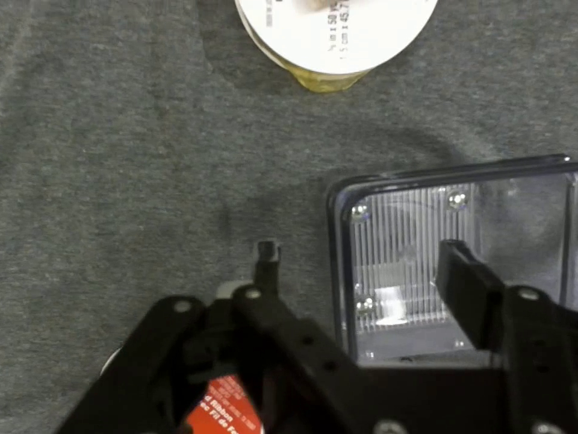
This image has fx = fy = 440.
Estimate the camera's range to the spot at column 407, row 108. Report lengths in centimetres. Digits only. 24.1
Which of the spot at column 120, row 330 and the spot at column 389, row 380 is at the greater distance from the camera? spot at column 120, row 330
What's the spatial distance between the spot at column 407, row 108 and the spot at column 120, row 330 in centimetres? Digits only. 20.2
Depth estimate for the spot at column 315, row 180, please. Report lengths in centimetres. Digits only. 24.4
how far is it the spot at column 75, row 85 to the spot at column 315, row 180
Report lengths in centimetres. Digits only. 13.3
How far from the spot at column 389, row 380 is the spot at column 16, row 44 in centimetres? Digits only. 23.5
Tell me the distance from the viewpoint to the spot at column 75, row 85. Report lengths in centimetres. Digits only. 22.3
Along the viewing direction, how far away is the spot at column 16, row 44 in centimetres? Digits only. 21.7
